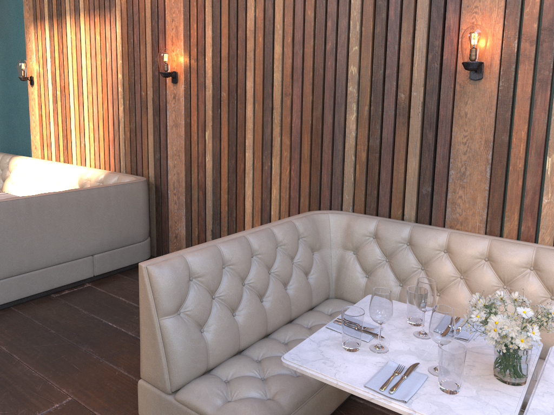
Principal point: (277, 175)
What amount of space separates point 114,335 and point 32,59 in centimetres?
432

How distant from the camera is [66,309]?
374cm

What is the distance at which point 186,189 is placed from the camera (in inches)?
181

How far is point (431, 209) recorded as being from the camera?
10.6 ft

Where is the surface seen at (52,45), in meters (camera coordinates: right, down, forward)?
(-2.71, -1.57, 5.78)

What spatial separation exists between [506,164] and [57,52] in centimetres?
511

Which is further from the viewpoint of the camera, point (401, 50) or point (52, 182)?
point (52, 182)

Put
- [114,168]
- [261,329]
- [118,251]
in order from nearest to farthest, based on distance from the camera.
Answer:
[261,329] → [118,251] → [114,168]

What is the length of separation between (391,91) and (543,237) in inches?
51.0

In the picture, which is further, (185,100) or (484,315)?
(185,100)

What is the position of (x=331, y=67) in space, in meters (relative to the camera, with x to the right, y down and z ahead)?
(0.40, -0.79, 3.51)

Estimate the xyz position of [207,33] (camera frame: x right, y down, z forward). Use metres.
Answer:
(-0.61, -1.25, 4.22)

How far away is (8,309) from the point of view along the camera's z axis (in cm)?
372

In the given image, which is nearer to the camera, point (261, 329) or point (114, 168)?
point (261, 329)

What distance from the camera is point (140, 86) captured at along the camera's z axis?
4871 millimetres

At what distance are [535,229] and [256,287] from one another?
1.68 m

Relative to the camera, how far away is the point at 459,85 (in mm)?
2997

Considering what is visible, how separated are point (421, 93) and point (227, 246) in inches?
63.3

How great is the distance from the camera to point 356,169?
3481 mm

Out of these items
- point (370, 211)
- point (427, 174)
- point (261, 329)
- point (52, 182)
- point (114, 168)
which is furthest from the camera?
point (52, 182)

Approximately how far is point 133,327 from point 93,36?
131 inches

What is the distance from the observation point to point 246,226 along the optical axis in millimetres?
4191

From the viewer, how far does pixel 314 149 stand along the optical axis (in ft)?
12.1
